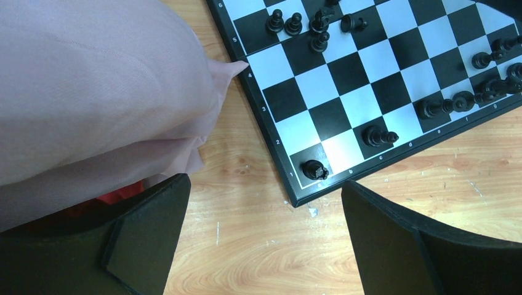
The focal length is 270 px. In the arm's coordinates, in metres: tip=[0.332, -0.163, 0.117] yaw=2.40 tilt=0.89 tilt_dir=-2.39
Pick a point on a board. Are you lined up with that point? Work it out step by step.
Board: at (323, 94)
Where the gripper would land if it went straight down: (254, 171)
Offset right in the image: about 0.059 m
Offset up in the image: about 0.070 m
Image right, in the arm's axes = (cos(yaw), sin(yaw)) = (cos(2.40), sin(2.40)) = (-0.737, 0.675)
Image up, in the arm's axes = (-sin(yaw), cos(yaw)) = (-0.675, -0.737)
Move = offset right * image right + offset up * image up = 0.059 * (-0.737, 0.675) + 0.070 * (-0.675, -0.737) = (-0.091, -0.012) m
Target = tip + move = (0.332, -0.163) + (-0.091, -0.012) = (0.241, -0.175) m
Length of the move = sqrt((-0.091)^2 + (-0.012)^2) = 0.092 m
Lined up (within 0.02 m)? 0.092 >= 0.02, so no
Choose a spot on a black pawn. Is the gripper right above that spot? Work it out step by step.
Black pawn: at (292, 24)
Where the gripper would land if it went straight down: (254, 171)
Offset right in the image: about 0.027 m
Offset up in the image: about 0.125 m
Image right, in the arm's axes = (cos(yaw), sin(yaw)) = (cos(2.40), sin(2.40)) = (-0.737, 0.675)
Image up, in the arm's axes = (-sin(yaw), cos(yaw)) = (-0.675, -0.737)
Move = offset right * image right + offset up * image up = 0.027 * (-0.737, 0.675) + 0.125 * (-0.675, -0.737) = (-0.104, -0.074) m
Target = tip + move = (0.332, -0.163) + (-0.104, -0.074) = (0.228, -0.237) m
Length of the move = sqrt((-0.104)^2 + (-0.074)^2) = 0.128 m
Lined up (within 0.02 m)? 0.128 >= 0.02, so no
